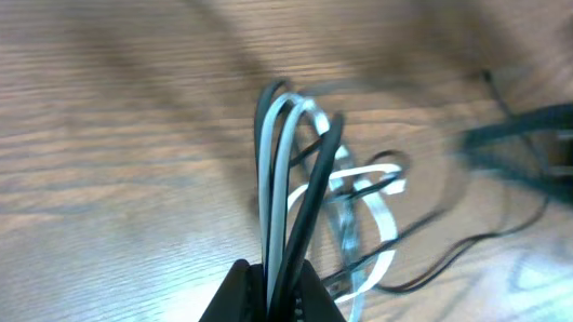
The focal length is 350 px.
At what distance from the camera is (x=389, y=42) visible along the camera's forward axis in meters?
0.398

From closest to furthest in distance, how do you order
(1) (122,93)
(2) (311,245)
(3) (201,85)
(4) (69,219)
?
(4) (69,219) → (1) (122,93) → (3) (201,85) → (2) (311,245)

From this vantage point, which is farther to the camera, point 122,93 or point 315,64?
point 315,64

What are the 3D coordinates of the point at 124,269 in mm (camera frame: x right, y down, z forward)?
(-133, 89, 283)

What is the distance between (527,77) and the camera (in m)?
0.476

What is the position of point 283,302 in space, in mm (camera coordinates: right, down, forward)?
(-1, 32, 80)

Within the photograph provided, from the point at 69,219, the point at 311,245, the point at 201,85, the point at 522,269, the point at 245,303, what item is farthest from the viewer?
the point at 522,269

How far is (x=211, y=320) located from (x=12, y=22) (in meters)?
0.319

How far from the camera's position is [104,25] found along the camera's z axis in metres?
0.290

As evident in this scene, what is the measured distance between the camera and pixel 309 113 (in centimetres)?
35.5

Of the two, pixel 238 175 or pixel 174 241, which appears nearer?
pixel 174 241

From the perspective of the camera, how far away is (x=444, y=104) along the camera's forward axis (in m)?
0.420

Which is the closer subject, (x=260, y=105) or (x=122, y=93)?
(x=122, y=93)

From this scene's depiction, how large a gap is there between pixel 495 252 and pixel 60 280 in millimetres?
459

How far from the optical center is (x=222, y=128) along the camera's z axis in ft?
1.053

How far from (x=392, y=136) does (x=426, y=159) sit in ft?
0.167

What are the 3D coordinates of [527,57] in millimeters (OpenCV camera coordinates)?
(324, -139, 479)

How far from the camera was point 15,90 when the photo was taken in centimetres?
26.3

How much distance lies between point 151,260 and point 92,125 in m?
0.122

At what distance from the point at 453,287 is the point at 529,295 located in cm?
12.2

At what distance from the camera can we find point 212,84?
1.051 ft

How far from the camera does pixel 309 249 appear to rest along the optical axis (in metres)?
0.343

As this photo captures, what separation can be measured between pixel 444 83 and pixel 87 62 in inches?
14.98
